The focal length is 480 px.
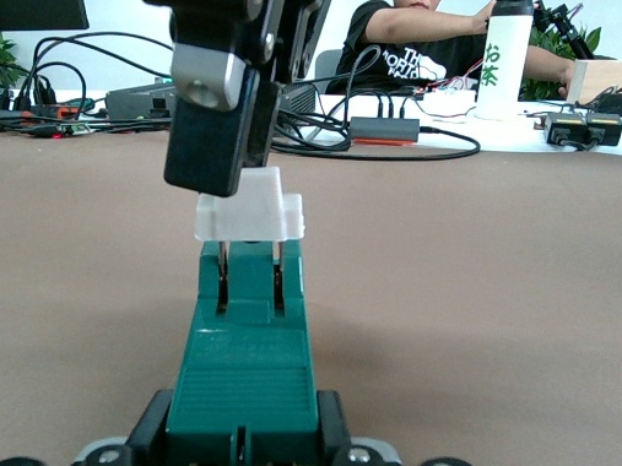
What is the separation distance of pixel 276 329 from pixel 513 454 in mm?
92

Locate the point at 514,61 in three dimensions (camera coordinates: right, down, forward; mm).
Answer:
(363, -305, 880)

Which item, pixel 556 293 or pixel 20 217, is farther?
pixel 20 217

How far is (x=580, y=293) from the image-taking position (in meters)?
0.271

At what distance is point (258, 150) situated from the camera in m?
0.185

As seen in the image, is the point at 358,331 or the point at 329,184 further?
the point at 329,184

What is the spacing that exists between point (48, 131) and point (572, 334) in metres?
0.695

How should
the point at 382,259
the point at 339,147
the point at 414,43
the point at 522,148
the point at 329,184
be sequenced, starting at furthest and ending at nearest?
the point at 414,43, the point at 522,148, the point at 339,147, the point at 329,184, the point at 382,259

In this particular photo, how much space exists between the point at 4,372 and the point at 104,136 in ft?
1.774

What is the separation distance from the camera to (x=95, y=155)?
1.857 feet

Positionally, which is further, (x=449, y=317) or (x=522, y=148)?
(x=522, y=148)

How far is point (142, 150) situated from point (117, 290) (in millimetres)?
376

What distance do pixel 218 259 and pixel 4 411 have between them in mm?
101

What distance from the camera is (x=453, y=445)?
0.165 meters

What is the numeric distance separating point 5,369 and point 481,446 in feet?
0.638

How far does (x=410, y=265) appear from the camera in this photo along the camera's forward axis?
0.985 ft

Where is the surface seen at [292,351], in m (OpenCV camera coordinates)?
(-0.007, 0.041, 0.163)

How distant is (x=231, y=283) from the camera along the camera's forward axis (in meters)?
0.188

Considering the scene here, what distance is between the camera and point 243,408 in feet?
0.451

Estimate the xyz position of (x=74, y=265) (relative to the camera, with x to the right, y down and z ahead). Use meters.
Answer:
(-0.149, 0.020, 0.290)

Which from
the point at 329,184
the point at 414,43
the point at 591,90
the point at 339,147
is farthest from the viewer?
the point at 414,43

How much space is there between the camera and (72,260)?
29.6 centimetres

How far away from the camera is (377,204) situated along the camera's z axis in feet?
1.351
